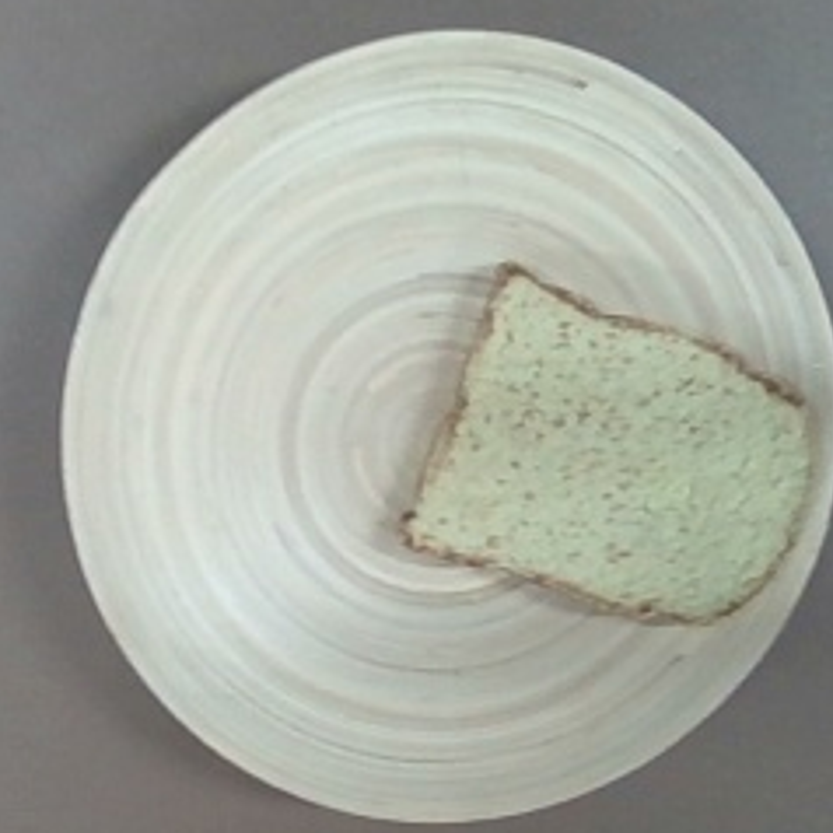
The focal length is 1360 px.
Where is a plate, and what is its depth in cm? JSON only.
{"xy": [260, 439], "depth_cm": 54.4}
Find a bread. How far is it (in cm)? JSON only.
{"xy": [610, 460], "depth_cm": 52.9}
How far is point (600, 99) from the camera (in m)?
0.50
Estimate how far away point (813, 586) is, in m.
0.59
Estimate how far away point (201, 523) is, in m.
0.54
